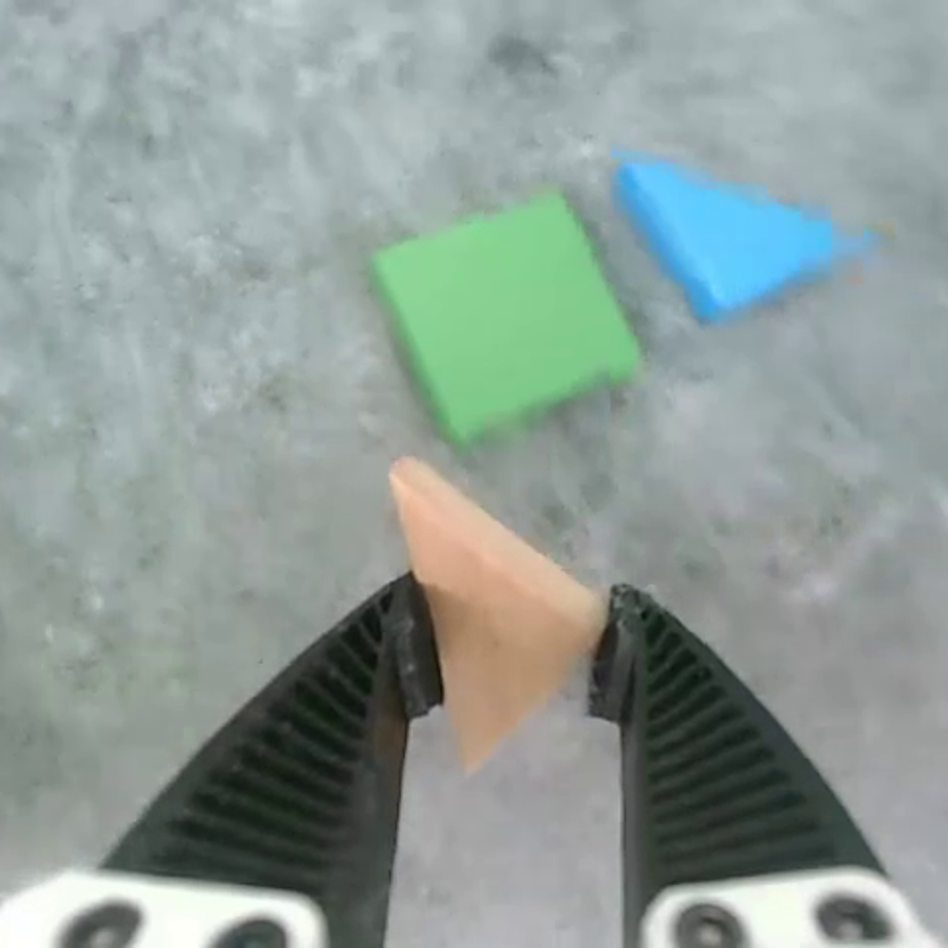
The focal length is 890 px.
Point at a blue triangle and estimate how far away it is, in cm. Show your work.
Location: (733, 245)
Edge pixels: (695, 313), (749, 190)
Size in the image = √((749 - 695)² + (313 - 190)²) = 134 px
Physical size ≈ 3.2 cm
Distance = focal length · physical size / size in the image = 890 · 3.2 / 134 = 21.3 cm
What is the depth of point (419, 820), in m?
0.273
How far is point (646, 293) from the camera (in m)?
0.223
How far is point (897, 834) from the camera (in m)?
0.298
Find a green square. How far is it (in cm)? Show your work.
Location: (510, 320)
Edge pixels: (408, 352), (601, 276)
Size in the image = √((601 - 408)² + (352 - 276)²) = 207 px
Physical size ≈ 4.9 cm
Distance = focal length · physical size / size in the image = 890 · 4.9 / 207 = 21.1 cm
